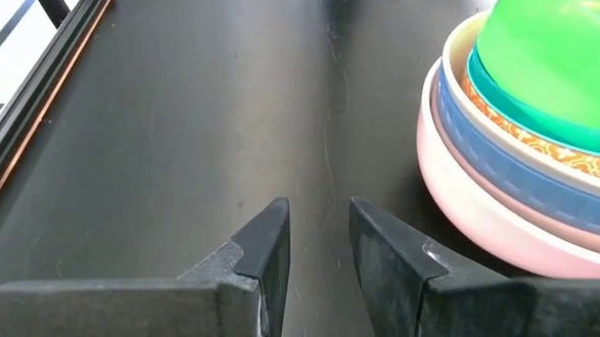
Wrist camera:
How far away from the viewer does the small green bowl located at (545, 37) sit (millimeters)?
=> 155 millimetres
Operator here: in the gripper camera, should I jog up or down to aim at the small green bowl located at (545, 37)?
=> Up
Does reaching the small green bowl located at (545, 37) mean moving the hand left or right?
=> Right
